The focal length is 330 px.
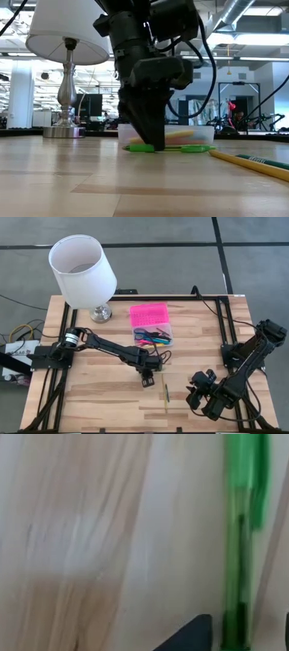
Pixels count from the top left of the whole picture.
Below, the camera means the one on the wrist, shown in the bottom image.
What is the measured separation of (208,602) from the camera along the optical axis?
0.348 feet

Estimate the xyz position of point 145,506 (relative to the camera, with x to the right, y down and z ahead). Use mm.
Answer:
(1, -11, 108)

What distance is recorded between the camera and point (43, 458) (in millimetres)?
111

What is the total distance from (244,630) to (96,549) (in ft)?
0.175

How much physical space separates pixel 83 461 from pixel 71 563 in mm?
31

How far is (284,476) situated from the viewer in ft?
0.340

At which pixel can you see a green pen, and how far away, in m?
[242, 517], 0.103 m

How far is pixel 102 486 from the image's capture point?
10.9cm

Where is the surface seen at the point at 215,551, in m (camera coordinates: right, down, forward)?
(0.023, 0.003, 0.106)

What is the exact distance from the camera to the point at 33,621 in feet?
0.366

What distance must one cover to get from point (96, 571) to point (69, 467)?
3.2 centimetres

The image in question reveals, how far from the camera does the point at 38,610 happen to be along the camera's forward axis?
11.1 cm

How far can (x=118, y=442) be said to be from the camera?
0.109 meters

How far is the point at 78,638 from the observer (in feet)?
0.362

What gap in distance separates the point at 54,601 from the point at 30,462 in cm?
4.2
